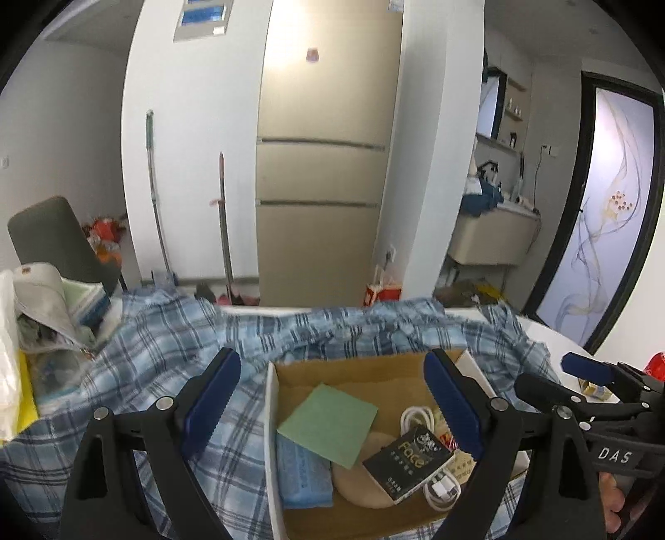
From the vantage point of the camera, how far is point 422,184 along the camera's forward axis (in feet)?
3.76

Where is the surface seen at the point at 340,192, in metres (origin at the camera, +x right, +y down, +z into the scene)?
(0.031, -0.349, 0.976)

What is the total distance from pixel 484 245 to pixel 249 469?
1.59 m

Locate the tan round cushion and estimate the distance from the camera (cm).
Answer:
(362, 490), 15.9 cm

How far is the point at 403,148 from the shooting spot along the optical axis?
1282 mm

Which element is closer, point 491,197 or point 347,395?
point 347,395

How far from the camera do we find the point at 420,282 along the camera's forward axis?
142.7 centimetres

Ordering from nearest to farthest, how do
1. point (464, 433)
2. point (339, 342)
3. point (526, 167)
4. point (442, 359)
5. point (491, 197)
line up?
point (464, 433), point (442, 359), point (339, 342), point (491, 197), point (526, 167)

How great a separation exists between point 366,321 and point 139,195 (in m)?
1.61

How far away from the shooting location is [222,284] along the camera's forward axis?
1640 mm

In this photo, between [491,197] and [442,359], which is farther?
[491,197]

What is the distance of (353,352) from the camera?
12.90 inches

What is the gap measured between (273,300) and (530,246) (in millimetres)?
1800

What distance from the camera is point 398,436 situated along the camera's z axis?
0.22 metres

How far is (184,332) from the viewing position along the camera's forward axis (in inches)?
11.54

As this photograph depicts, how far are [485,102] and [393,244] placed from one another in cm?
136.7

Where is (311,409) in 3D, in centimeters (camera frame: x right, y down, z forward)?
(-2.0, 12.3, 22.1)

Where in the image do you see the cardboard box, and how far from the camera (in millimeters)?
[272, 416], 204 millimeters

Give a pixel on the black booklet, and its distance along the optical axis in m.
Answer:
(407, 461), 0.161 m

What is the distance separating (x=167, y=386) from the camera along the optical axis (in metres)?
0.21

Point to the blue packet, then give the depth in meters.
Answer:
(304, 478), 0.159 meters
